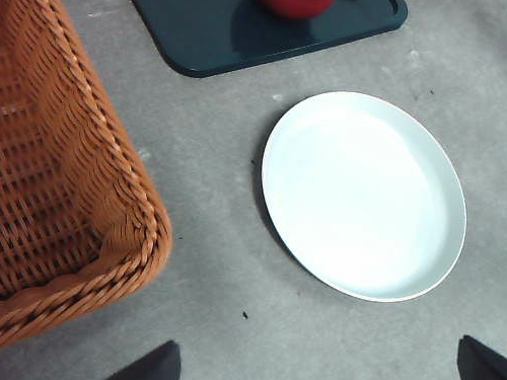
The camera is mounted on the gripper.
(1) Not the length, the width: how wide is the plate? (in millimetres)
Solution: 188mm.
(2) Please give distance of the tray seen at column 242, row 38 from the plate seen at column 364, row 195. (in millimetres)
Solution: 173mm.
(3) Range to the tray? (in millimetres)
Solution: 401mm.
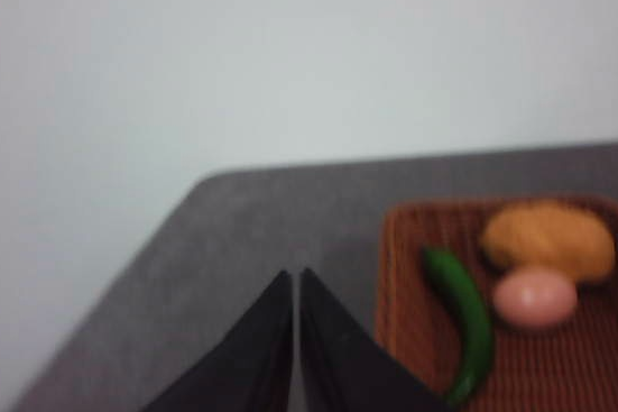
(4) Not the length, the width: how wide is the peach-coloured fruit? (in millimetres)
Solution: 39mm.
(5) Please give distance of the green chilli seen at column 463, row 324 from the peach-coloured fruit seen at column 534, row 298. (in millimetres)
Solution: 52mm.
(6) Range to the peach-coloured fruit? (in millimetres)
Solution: 354mm.
